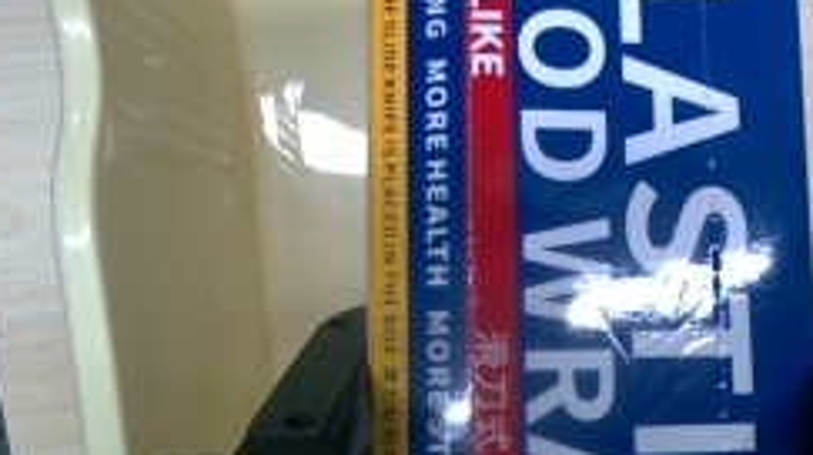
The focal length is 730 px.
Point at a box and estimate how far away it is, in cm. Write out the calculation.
Position in the image: (590, 339)
Endpoints: (372, 313), (810, 308)
Span in pixels = sqrt((810 - 372)**2 + (313 - 308)**2) = 438 px
Real span ~ 5.3 cm
Distance from the camera = focal length * real span / span in pixels = 730 * 5.3 / 438 = 8.8 cm
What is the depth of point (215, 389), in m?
0.247
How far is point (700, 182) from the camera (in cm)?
8.9
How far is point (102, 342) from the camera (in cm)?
17.4
